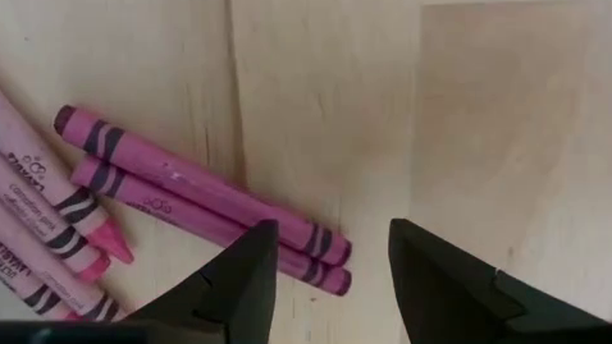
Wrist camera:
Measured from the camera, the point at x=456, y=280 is 7 cm away.
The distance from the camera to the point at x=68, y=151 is 10 cm.
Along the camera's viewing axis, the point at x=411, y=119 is 11 cm out.
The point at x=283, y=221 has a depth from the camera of 11 cm.
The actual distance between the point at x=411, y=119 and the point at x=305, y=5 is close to 4 cm.
